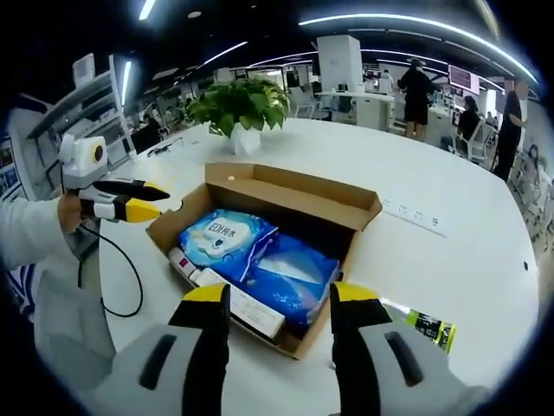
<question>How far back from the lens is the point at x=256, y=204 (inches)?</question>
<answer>Somewhere near 11.0 in.</answer>
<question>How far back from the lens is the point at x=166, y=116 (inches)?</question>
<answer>Somewhere near 187.5 in.</answer>
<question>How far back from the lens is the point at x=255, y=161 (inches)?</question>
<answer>Somewhere near 23.6 in.</answer>
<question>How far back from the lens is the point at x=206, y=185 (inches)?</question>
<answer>Somewhere near 13.3 in.</answer>
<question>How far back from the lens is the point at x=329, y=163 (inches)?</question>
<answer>Somewhere near 20.6 in.</answer>
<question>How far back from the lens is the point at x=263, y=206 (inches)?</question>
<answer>Somewhere near 10.7 in.</answer>
